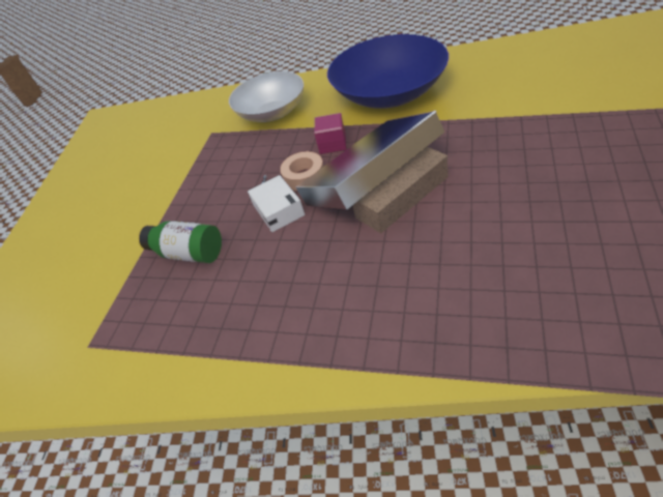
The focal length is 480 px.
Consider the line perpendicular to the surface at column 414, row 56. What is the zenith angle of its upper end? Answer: 47 degrees
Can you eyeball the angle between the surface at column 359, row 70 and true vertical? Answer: 47 degrees
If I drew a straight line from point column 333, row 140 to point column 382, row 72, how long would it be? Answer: 0.19 metres
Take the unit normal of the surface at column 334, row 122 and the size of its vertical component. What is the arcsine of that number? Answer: 89 degrees
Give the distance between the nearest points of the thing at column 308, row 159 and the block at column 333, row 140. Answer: 0.02 metres
